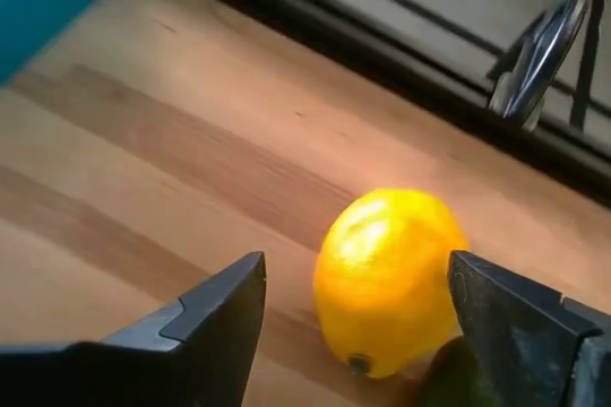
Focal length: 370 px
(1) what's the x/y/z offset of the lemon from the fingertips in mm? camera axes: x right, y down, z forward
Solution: (6, 11, -1)
